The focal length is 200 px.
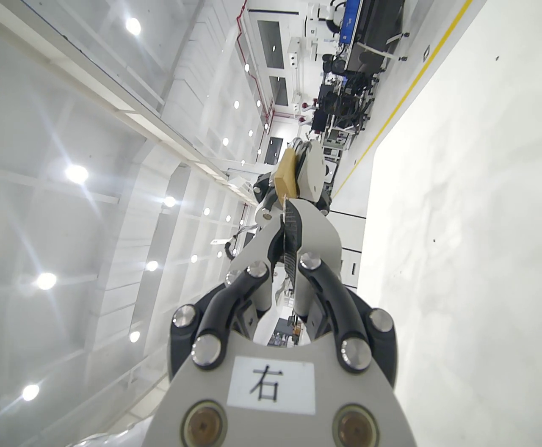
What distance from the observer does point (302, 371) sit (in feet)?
0.200

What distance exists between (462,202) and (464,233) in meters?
0.045

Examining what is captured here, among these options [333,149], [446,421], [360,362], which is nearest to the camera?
[360,362]

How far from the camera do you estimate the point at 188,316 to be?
0.079m

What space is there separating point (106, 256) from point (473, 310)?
4.932 m

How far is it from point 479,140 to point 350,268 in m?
2.165

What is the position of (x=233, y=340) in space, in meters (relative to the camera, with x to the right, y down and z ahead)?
(-0.014, 0.045, 0.070)

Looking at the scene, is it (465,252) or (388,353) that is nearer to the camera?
(388,353)

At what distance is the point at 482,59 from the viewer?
10.30 inches

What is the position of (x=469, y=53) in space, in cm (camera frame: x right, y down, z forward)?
(30.9, -25.2, 28.9)

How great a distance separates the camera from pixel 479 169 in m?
0.246

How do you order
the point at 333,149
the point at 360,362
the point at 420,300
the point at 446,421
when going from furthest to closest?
the point at 333,149, the point at 420,300, the point at 446,421, the point at 360,362

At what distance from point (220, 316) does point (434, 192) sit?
0.399 metres

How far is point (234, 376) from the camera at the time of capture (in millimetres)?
60

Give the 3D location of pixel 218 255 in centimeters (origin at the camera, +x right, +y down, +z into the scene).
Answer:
(-205.0, 160.2, 757.2)

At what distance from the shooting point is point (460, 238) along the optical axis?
26.3 centimetres

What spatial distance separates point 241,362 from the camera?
0.208 feet

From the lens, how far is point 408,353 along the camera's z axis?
1.013ft

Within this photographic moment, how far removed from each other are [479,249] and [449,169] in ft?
0.450

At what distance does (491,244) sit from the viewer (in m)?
0.214

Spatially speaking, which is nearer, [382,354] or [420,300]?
[382,354]

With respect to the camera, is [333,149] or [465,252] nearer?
[465,252]

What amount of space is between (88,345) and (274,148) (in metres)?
7.754
